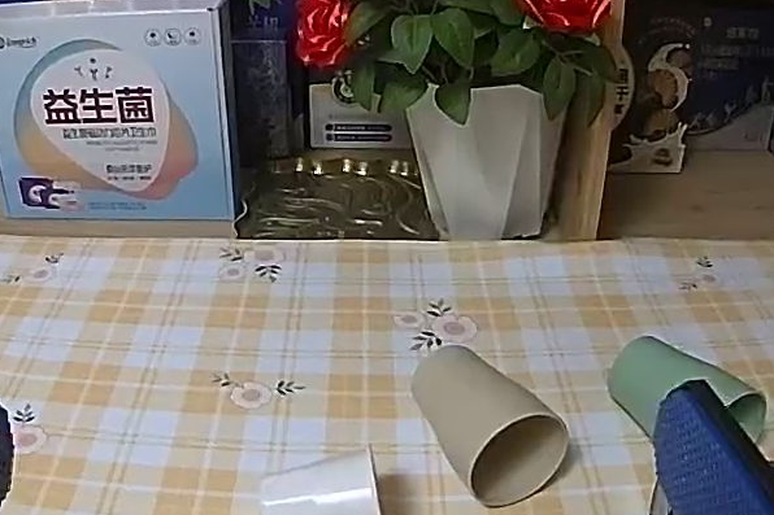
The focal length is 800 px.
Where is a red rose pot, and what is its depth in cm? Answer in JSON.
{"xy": [482, 155], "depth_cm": 73.8}
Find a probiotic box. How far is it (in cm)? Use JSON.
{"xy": [114, 129], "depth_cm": 82.4}
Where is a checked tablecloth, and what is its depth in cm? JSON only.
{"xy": [140, 337], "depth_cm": 63.6}
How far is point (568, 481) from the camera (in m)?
0.481
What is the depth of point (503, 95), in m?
0.694
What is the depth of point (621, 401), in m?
0.528
